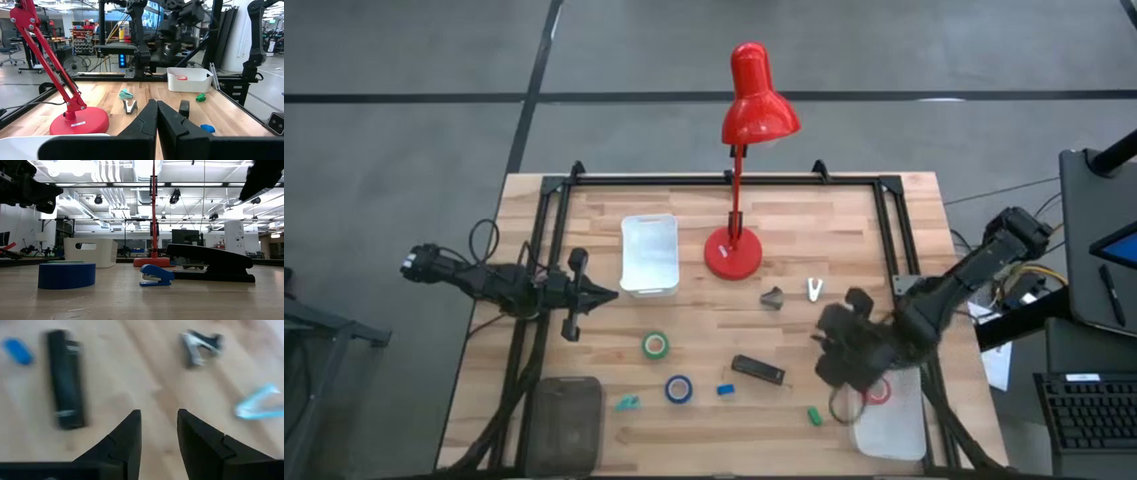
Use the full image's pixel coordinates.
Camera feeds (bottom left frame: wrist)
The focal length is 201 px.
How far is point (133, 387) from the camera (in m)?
0.269
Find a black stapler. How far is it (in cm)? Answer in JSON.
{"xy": [66, 378], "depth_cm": 22.7}
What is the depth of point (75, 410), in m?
0.227
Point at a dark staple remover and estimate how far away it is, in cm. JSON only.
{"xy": [201, 343], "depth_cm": 26.9}
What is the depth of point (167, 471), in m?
0.241
